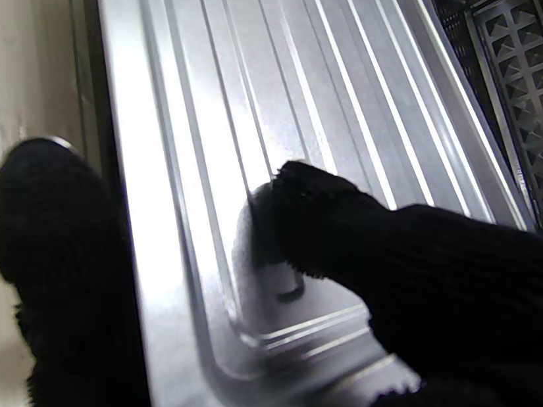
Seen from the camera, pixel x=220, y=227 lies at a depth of 10 centimeters.
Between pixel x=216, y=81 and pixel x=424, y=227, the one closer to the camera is pixel x=424, y=227.
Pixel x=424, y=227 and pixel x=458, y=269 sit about 1 centimeter from each other.
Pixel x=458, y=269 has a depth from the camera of 6 centimeters.
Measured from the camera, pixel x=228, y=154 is 11 centimeters away.
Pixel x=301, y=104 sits 14 centimeters from the camera.
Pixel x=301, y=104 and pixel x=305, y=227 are 7 centimeters apart.
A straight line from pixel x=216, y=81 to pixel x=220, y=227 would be 5 centimeters long.
